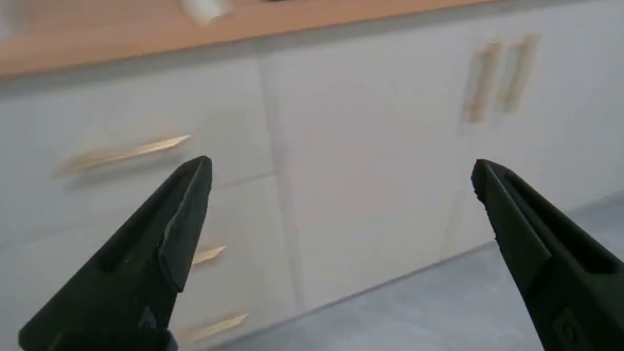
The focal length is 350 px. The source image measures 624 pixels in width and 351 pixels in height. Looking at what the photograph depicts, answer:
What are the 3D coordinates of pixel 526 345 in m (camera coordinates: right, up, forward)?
(0.551, -0.437, 0.872)

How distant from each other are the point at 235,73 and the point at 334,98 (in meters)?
0.169

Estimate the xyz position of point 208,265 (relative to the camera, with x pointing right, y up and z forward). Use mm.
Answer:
(-202, -175, 678)

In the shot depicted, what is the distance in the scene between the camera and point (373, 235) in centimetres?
83.6

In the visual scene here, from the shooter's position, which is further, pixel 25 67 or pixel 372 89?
pixel 372 89

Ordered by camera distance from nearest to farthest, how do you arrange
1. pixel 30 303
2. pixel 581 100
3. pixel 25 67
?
pixel 25 67 → pixel 30 303 → pixel 581 100

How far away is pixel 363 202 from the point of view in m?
0.753

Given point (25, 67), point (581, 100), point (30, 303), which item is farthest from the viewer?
point (581, 100)

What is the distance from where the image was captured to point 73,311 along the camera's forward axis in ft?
0.220

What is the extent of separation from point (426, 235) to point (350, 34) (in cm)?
61.6

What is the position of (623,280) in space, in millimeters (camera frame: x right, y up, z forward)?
(66, -22, 72)

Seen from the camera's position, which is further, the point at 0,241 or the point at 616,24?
the point at 616,24

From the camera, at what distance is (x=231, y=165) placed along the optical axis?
58.0 centimetres

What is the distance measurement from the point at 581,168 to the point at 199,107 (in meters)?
1.092

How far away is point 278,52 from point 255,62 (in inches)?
1.38

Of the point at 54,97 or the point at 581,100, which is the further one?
the point at 581,100

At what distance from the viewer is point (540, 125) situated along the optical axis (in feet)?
2.706

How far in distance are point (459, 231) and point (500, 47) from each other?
53.9cm

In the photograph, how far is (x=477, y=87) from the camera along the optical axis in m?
0.685

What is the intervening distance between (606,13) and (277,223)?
2.613ft

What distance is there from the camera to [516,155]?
0.854 m

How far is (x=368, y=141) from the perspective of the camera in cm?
65.8

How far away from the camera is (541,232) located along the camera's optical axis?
0.088 m
